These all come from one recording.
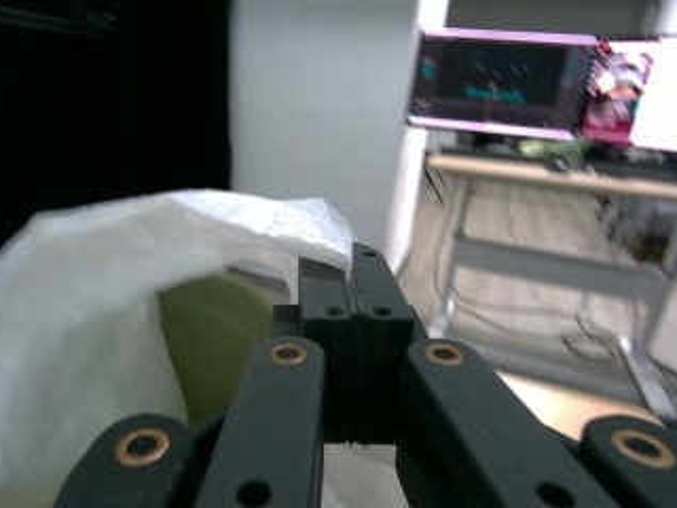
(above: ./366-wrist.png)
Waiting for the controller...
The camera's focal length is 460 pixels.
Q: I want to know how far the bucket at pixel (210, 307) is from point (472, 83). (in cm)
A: 168 cm
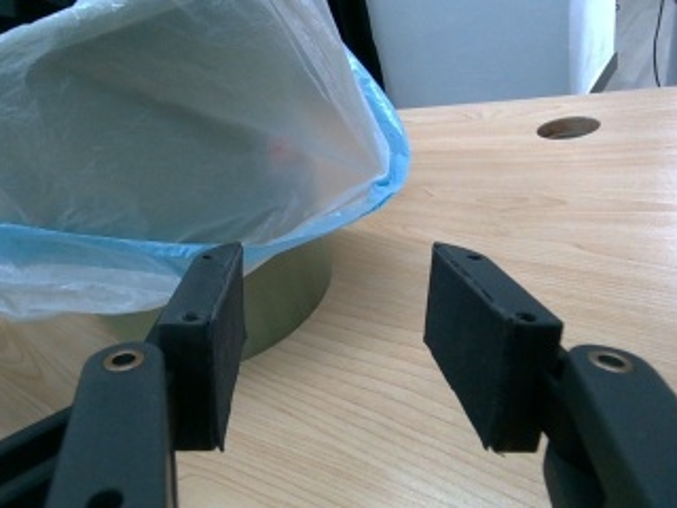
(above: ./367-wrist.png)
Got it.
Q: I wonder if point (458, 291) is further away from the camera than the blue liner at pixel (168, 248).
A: No
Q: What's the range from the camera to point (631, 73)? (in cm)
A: 213 cm
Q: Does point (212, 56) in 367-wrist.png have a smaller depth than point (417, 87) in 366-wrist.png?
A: Yes
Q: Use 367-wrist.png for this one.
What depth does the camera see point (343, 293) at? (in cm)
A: 31 cm
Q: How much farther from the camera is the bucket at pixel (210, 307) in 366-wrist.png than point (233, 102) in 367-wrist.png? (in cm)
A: 11 cm
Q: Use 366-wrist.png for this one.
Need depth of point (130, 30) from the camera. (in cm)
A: 137 cm
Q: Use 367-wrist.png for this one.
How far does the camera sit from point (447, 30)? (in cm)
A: 176 cm
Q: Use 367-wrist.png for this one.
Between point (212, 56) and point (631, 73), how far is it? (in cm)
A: 246 cm
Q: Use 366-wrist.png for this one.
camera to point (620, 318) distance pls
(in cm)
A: 228 cm
